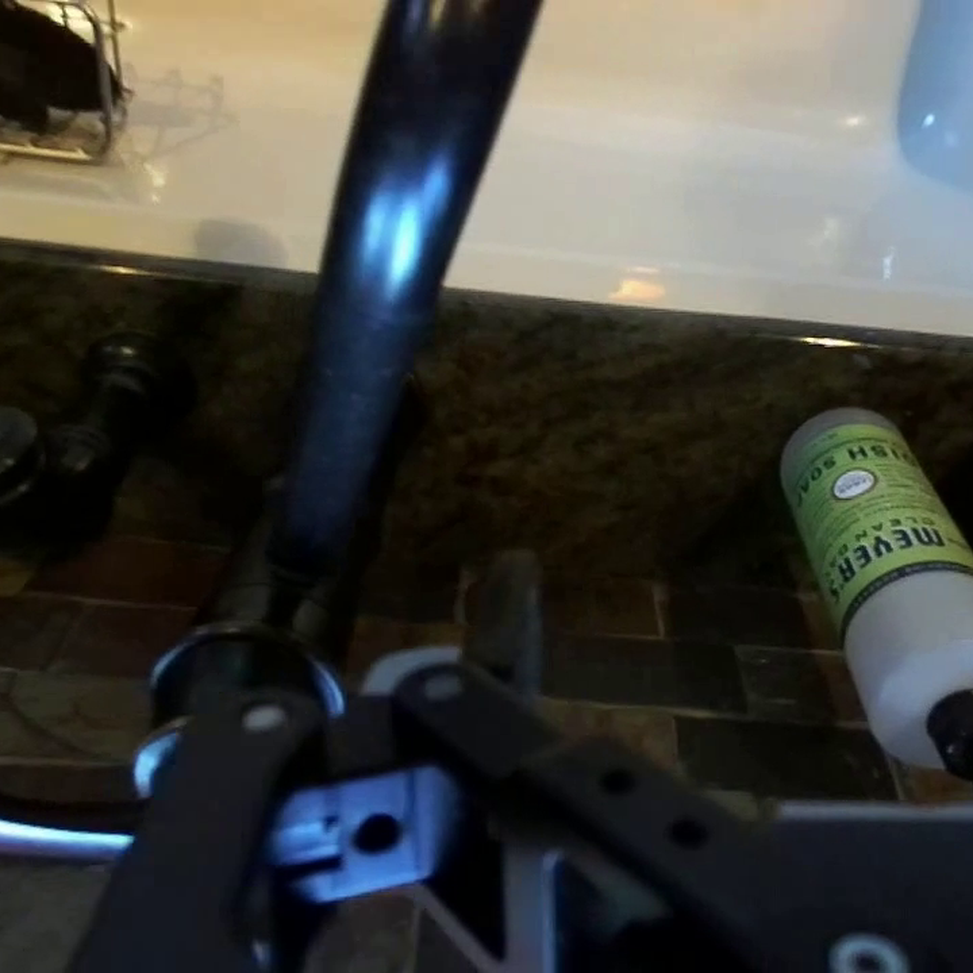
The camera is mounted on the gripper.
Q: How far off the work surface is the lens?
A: 427 millimetres
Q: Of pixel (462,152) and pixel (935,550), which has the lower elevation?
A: Pixel (935,550)
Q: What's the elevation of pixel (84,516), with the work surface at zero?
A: 105 millimetres
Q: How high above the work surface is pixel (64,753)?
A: 140 millimetres
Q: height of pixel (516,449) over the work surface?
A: 0 millimetres
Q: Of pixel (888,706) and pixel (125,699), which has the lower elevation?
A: Pixel (125,699)
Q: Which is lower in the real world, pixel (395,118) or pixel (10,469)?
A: Pixel (10,469)
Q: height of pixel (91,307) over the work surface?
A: 0 millimetres
